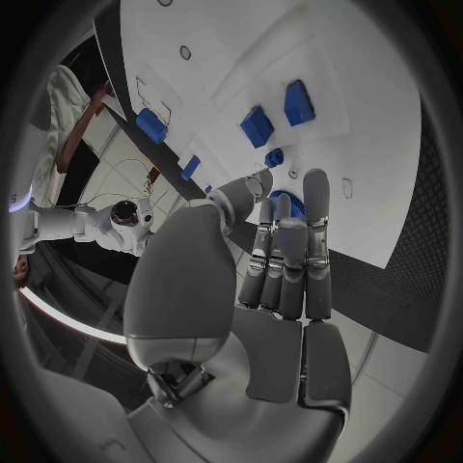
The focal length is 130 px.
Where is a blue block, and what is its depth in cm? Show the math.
Position in the image: (256, 125)
Edges: (248, 113), (267, 141)
Size in pixels = √((267 - 248)² + (141 - 113)²) = 34 px
True size ≈ 2.2 cm
Distance from the camera = focal length × true size / size in pixels = 130 × 2.2 / 34 = 8.4 cm
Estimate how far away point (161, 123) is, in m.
0.185
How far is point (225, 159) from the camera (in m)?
0.181
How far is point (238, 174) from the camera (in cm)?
19.1
